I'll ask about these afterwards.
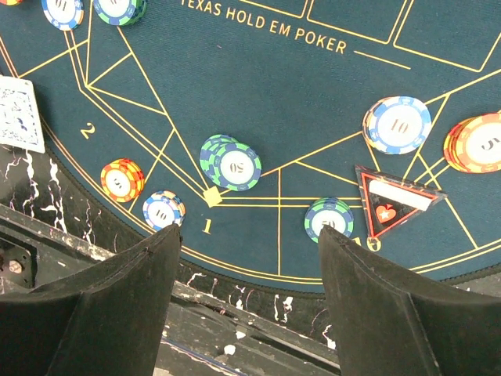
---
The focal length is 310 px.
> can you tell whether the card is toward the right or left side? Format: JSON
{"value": "left"}
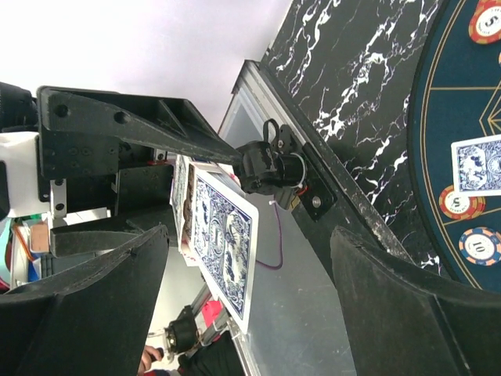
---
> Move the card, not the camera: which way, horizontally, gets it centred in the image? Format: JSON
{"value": "left"}
